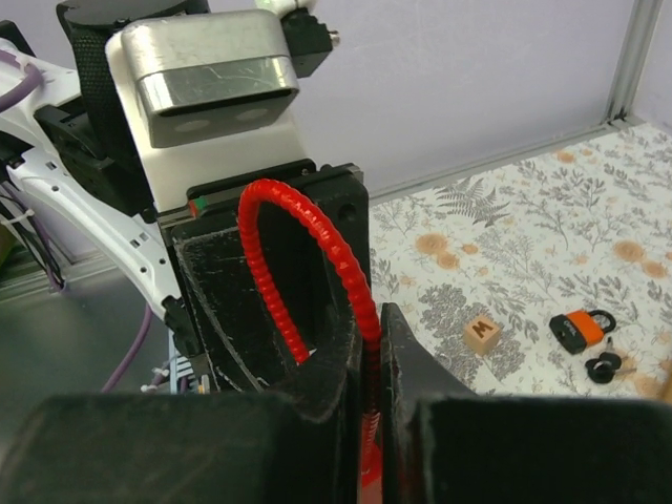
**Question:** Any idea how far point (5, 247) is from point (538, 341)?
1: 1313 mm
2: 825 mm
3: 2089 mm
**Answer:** 2: 825 mm

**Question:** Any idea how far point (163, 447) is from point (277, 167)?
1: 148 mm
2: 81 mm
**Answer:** 1: 148 mm

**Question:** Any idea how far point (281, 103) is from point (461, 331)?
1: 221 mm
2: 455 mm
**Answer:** 2: 455 mm

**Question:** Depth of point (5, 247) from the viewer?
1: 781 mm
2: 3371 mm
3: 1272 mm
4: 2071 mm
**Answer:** 1: 781 mm

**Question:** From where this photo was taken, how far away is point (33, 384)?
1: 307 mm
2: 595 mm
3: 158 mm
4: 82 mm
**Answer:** 2: 595 mm

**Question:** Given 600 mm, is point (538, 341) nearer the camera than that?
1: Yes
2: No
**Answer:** 1: Yes

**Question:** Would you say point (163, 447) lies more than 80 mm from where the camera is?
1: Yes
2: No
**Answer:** 2: No

